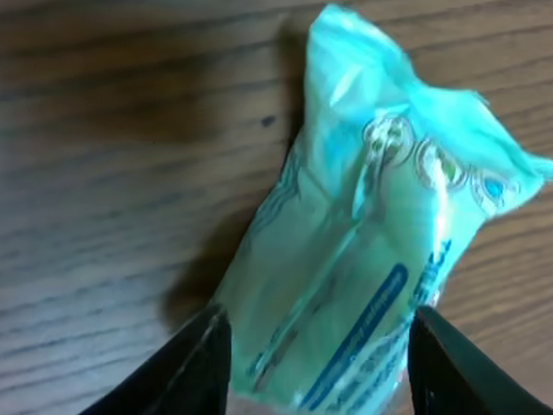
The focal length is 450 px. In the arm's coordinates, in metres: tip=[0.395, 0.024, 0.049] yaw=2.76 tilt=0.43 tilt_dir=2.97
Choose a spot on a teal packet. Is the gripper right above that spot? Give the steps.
Teal packet: pixel (362, 223)
Where the gripper would land: (264, 248)
Error right in the picture ≈ 0.019 m
Error up in the picture ≈ 0.015 m
Picture right, in the arm's axes = (cos(yaw), sin(yaw)) = (cos(2.76), sin(2.76)) = (-0.928, 0.372)
Picture up, in the arm's axes = (-sin(yaw), cos(yaw)) = (-0.372, -0.928)
Move = error right * picture right + error up * picture up = 0.019 * (-0.928, 0.372) + 0.015 * (-0.372, -0.928) = (-0.023, -0.007) m
New position = tip + move = (0.395, 0.024) + (-0.023, -0.007) = (0.372, 0.017) m
Distance to move = sqrt((-0.023)^2 + (-0.007)^2) = 0.024 m
Lined up (within 0.02 m)? 0.024 >= 0.02, so no
